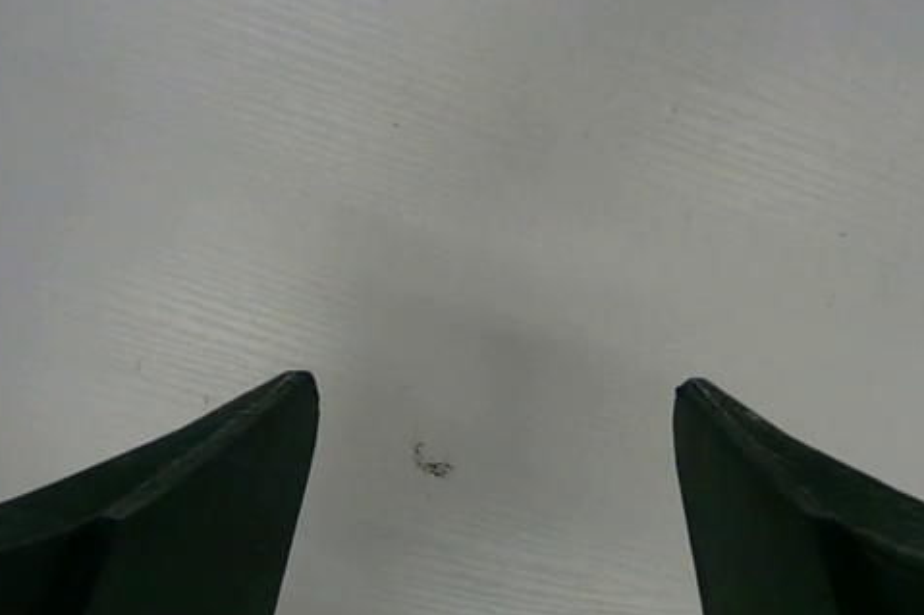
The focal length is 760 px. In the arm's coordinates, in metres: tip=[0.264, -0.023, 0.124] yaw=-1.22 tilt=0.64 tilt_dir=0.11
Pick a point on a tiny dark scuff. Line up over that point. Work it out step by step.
Tiny dark scuff: pixel (431, 465)
Going straight down, the gripper lands at: (446, 270)
Gap right in the picture ≈ -0.008 m
Gap up in the picture ≈ -0.074 m
Picture right, in the arm's axes = (cos(yaw), sin(yaw)) = (cos(-1.22), sin(-1.22)) = (0.344, -0.939)
Picture up, in the arm's axes = (-sin(yaw), cos(yaw)) = (0.939, 0.344)
Move = gap right × picture right + gap up × picture up = -0.008 × (0.344, -0.939) + (-0.074) × (0.939, 0.344) = (-0.072, -0.018) m
Goal = tip + move = (0.264, -0.023) + (-0.072, -0.018) = (0.192, -0.041) m
Distance to move = √((-0.072)² + (-0.018)²) = 0.074 m
Lined up before the move (within 0.02 m)? 0.074 ≥ 0.02, so no
